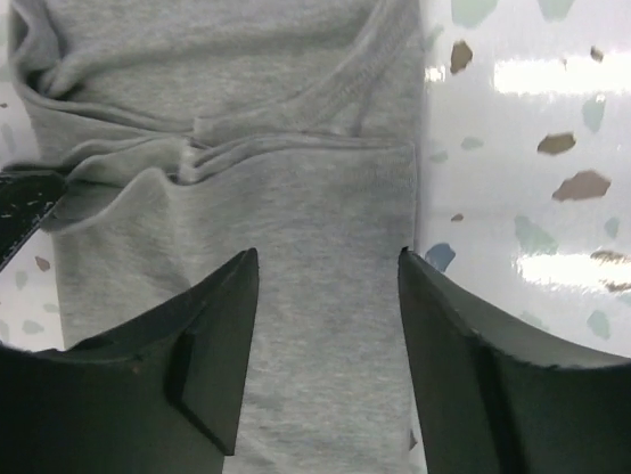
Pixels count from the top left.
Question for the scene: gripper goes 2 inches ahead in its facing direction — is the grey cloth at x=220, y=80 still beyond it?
yes

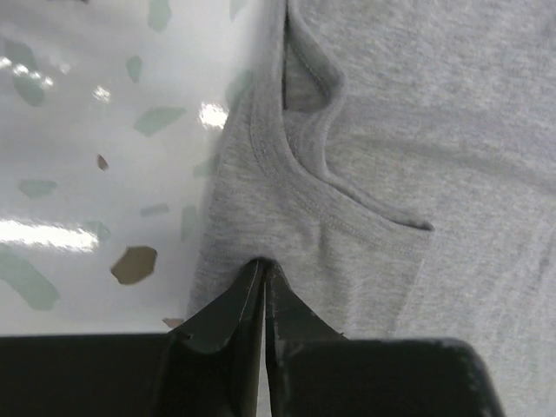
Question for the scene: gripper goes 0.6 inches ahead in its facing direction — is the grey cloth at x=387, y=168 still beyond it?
yes

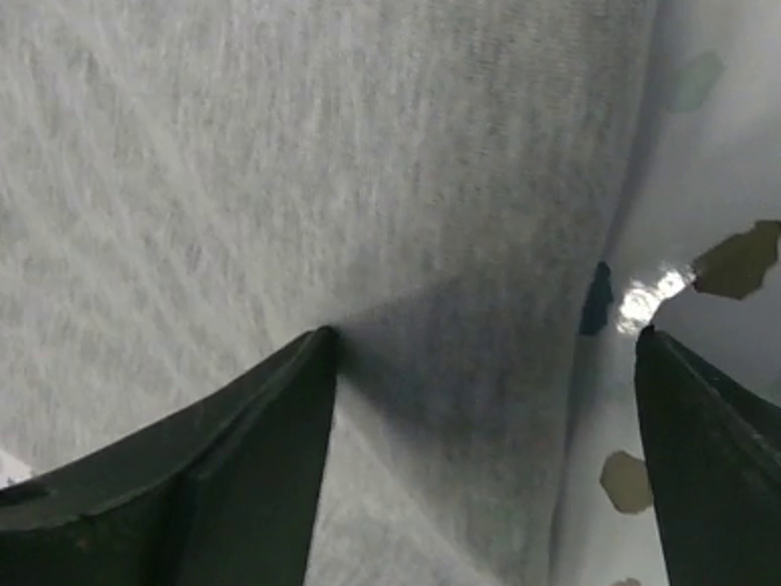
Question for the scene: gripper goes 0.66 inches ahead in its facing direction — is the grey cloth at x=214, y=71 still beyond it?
yes

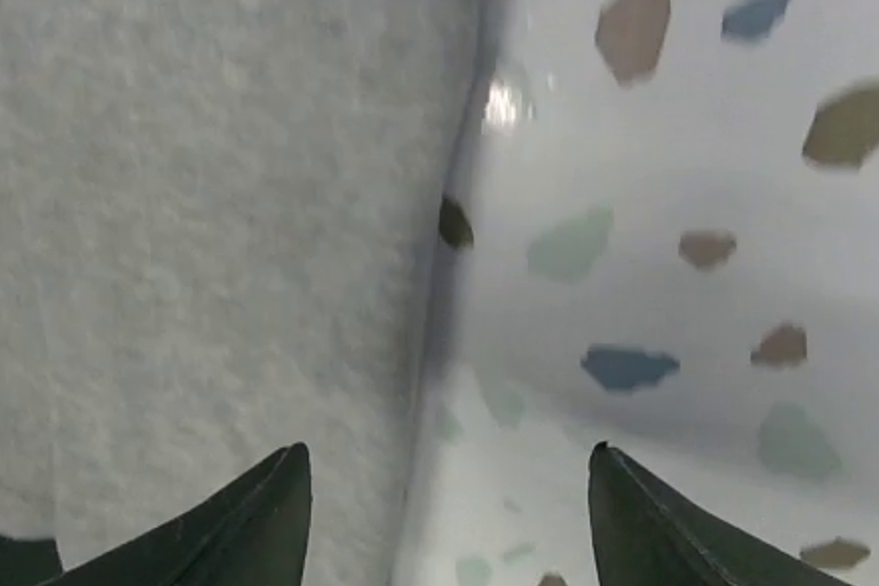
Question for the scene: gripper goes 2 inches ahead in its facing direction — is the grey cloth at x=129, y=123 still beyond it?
yes

